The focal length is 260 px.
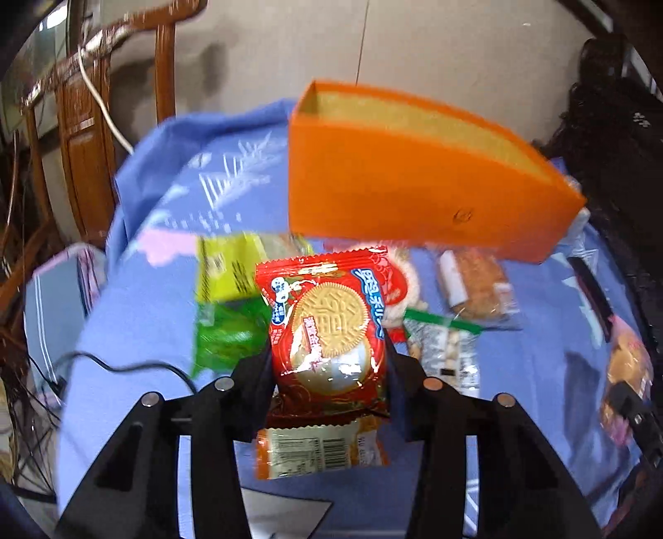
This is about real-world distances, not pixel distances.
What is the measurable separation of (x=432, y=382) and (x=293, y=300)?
2.52 inches

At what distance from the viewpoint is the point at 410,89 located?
1.268 ft

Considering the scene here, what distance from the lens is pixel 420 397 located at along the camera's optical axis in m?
0.072

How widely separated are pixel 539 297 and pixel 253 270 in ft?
1.016

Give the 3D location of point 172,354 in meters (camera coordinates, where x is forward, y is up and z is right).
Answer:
(0.158, -0.061, -0.117)

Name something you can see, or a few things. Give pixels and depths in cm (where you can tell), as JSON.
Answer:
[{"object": "red biscuit packet", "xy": [327, 328], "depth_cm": 9.8}, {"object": "open orange box", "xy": [406, 195], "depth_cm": 19.8}, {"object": "wooden chair", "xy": [83, 137]}, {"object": "black cable", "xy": [122, 370]}]

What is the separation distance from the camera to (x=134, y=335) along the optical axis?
0.161 m

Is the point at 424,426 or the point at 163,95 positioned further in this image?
the point at 163,95

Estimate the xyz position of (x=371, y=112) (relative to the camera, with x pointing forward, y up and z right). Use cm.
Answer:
(32.1, 23.9, 6.4)

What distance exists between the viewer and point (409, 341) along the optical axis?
6.57 inches

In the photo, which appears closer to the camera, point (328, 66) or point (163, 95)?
point (163, 95)

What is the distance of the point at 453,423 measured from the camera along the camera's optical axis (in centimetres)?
5.6

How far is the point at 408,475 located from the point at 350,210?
210 millimetres

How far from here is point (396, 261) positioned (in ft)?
0.691

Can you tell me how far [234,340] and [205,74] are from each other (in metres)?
0.537

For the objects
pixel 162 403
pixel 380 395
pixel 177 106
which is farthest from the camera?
pixel 177 106

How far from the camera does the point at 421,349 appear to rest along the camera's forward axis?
0.157 metres

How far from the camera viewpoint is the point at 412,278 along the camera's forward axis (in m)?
0.203
